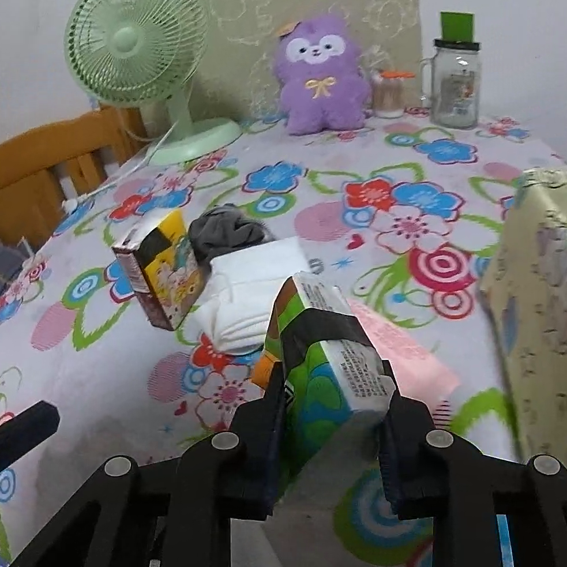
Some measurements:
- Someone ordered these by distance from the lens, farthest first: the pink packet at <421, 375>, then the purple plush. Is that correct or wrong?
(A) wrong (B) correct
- A
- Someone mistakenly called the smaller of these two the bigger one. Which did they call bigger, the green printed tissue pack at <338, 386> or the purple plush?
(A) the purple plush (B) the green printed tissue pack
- B
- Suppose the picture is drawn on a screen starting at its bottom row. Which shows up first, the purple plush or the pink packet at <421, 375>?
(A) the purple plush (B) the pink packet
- B
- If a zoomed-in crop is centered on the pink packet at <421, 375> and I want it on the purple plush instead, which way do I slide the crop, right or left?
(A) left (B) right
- A
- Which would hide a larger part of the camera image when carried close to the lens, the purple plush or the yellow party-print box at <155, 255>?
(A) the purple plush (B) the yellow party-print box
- A
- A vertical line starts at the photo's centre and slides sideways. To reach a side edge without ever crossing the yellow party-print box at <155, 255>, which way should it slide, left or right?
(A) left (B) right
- B
